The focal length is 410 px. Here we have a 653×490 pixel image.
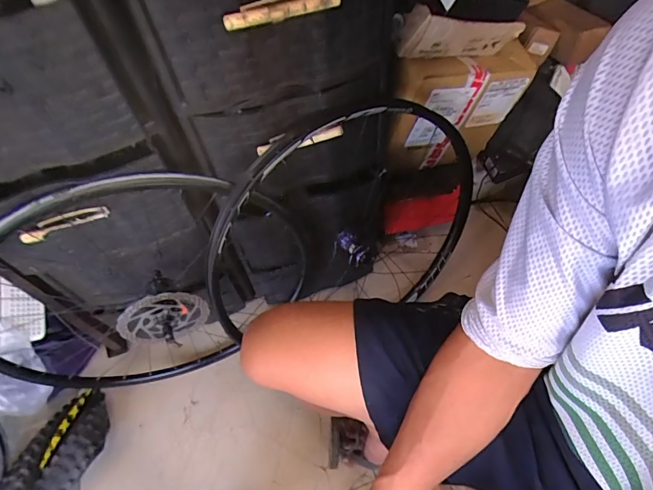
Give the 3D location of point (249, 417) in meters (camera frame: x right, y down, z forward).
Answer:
(-0.175, 0.395, 0.951)

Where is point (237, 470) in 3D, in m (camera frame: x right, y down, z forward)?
(-0.192, 0.489, 0.901)

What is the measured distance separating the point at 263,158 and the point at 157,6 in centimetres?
22.5

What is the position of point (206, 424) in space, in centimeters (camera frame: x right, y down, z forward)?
(-27.3, 41.0, 95.2)

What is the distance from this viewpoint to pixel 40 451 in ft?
2.713

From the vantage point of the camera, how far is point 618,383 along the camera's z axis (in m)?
0.289

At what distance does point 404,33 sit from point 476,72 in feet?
0.509

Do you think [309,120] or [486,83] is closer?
[309,120]

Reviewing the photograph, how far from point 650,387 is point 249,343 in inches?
14.89

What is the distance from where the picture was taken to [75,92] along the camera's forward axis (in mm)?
487

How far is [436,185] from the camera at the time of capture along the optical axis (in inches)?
39.65

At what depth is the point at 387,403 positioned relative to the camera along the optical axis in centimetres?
45.9

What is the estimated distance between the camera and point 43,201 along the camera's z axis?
562 mm

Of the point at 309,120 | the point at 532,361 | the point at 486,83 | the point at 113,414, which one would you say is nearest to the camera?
the point at 532,361

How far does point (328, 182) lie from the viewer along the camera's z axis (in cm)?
76.4

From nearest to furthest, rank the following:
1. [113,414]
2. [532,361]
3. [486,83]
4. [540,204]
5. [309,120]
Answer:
[540,204]
[532,361]
[309,120]
[486,83]
[113,414]

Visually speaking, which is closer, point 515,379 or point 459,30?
point 515,379

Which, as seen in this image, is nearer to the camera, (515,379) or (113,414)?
(515,379)

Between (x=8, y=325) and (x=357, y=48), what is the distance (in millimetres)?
799

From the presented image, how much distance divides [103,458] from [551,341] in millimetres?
978

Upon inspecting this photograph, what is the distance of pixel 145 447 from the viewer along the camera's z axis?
939mm

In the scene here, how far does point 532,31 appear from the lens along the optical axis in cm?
85.1

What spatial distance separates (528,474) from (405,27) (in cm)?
66.1
